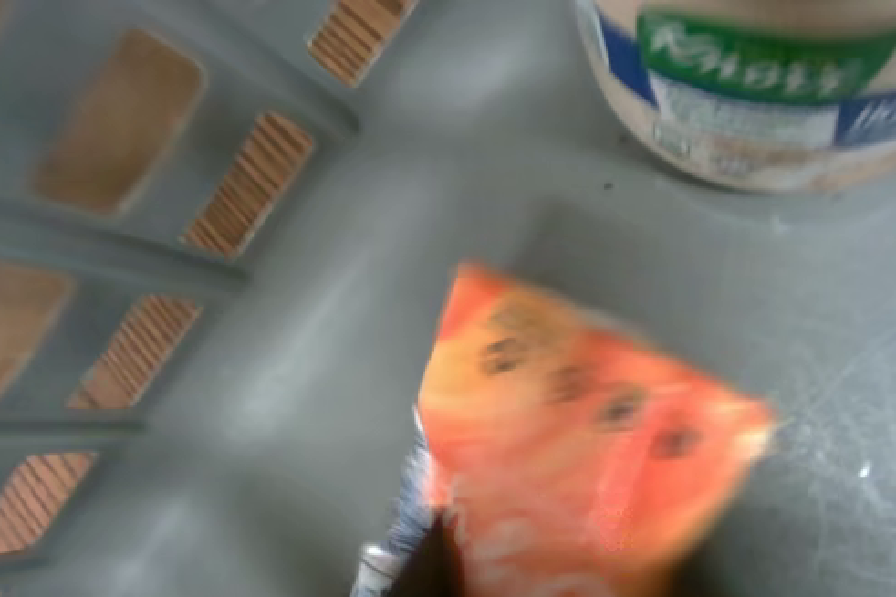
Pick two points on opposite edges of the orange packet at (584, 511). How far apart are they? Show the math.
Actual size ~ 3.5 cm
Opposite edges: (424, 427), (678, 560)
Size in pixels = sqrt((678 - 424)**2 + (560 - 427)**2) = 287 px
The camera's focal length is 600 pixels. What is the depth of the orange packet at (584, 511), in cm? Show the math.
Depth = focal length * actual size / size in pixels = 600 * 3.5 / 287 = 7.3 cm
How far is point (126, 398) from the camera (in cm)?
11.5
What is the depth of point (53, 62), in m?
0.072
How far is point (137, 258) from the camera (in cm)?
9.6
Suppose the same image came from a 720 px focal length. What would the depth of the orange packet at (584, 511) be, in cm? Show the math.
Depth = focal length * actual size / size in pixels = 720 * 3.5 / 287 = 8.8 cm
